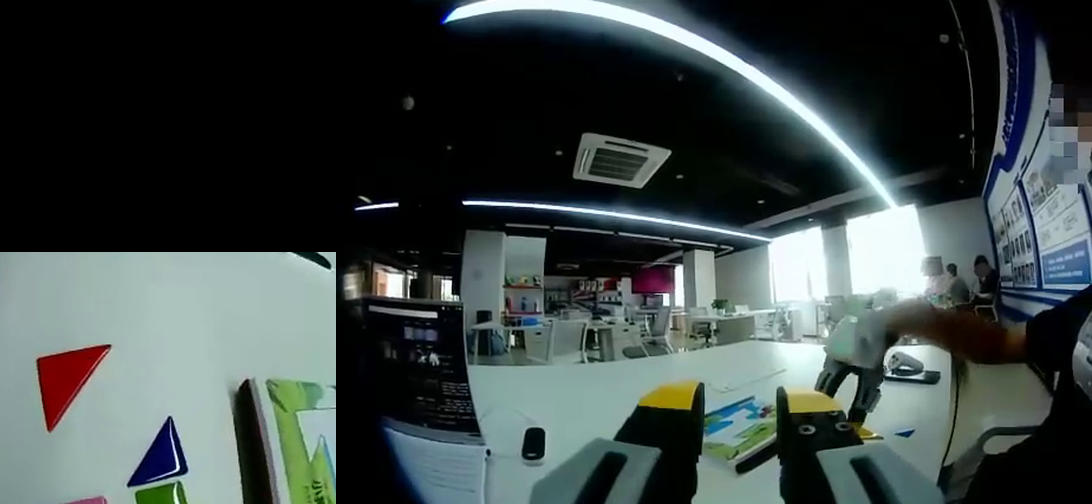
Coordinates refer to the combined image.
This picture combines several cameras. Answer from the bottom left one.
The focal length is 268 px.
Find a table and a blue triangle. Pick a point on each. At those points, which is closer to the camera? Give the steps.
Table: pixel (169, 272), depth ≈ 26.9 cm
Blue triangle: pixel (160, 456), depth ≈ 17.9 cm
Compare the depths: 17.9 < 26.9
Closer: blue triangle
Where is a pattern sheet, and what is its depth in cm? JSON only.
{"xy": [327, 474], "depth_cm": 17.4}
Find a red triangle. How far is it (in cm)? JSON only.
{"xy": [66, 379], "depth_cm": 18.9}
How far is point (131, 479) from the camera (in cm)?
16.8
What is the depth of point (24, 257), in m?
0.241
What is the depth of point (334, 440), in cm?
19.1
